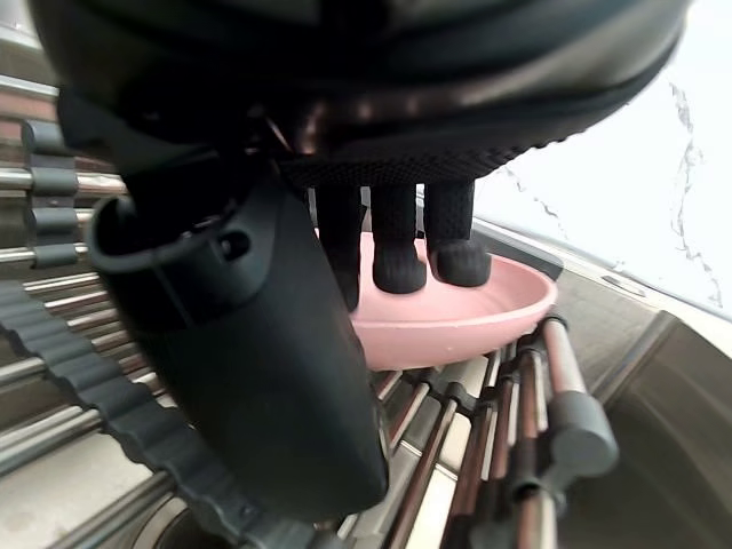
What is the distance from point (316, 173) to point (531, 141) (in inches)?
1.64

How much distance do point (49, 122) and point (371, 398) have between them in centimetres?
19.3

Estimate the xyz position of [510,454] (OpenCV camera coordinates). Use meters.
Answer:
(0.035, 0.044, 0.087)

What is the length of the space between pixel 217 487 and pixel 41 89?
0.192 metres

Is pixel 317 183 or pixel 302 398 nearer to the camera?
pixel 302 398

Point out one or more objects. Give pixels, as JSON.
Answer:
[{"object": "rack rods", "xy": [538, 399]}, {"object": "pink dish", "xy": [470, 317]}]

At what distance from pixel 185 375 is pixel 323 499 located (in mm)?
48

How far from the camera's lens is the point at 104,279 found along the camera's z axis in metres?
0.043

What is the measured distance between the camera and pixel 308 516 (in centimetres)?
8.0

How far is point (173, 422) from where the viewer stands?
0.104m

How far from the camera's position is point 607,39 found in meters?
0.041

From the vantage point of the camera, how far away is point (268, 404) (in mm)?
60

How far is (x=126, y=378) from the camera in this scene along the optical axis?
0.115 metres

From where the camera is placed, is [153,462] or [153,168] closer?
[153,168]

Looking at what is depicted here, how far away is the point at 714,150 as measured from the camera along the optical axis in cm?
35.2

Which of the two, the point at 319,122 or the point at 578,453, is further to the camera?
the point at 578,453

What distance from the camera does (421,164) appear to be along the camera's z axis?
0.254ft

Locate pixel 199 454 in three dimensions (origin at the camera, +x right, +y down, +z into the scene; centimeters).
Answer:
(-4.8, 4.9, 9.7)
